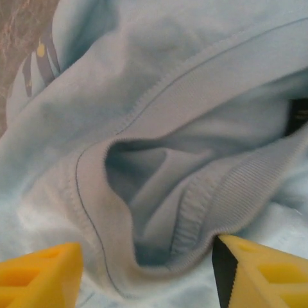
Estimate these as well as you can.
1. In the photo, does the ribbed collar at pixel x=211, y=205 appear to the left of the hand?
No
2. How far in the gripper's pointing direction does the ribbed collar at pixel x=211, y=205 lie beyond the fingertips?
About 14 mm
